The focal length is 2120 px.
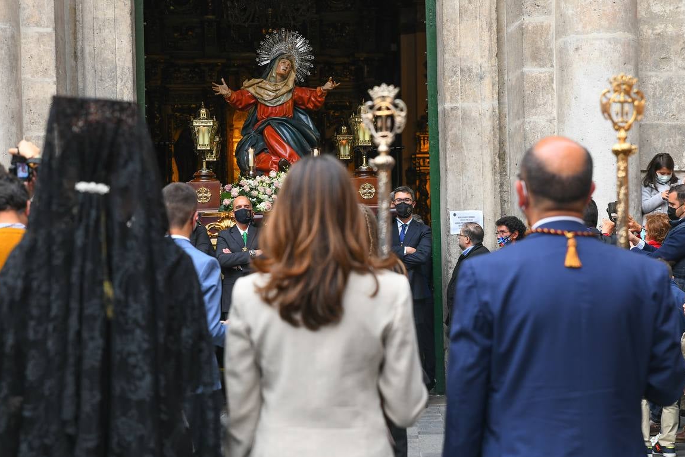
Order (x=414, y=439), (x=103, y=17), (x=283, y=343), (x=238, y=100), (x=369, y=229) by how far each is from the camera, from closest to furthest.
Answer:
(x=283, y=343), (x=369, y=229), (x=414, y=439), (x=103, y=17), (x=238, y=100)

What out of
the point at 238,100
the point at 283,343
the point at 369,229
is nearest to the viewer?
the point at 283,343

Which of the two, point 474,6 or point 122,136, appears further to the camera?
point 474,6

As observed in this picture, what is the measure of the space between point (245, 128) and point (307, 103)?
1092mm

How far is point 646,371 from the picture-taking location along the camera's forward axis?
21.0 ft

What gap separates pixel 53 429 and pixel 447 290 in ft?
39.7

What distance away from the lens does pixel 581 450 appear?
6.04 m

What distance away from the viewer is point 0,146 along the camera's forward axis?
51.8ft

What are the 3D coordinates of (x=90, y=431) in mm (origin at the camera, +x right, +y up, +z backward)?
(-719, -578, -6026)

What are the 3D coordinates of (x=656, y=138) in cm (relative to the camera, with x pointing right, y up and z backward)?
(262, 75, -1769)

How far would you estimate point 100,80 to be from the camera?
17.8m

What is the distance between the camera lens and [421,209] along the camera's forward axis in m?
31.5

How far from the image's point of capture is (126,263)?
6113 millimetres

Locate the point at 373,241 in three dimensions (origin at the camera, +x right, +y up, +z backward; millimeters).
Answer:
(132, -57, -9017)

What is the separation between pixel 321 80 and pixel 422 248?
625 inches

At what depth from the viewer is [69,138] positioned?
6178 mm

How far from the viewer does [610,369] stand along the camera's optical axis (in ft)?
20.2

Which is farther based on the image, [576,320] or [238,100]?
[238,100]

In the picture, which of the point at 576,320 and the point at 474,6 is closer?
the point at 576,320

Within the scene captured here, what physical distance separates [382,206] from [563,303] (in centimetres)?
243

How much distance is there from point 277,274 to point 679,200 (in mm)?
9146

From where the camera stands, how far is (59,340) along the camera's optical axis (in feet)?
20.1

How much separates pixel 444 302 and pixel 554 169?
12365mm
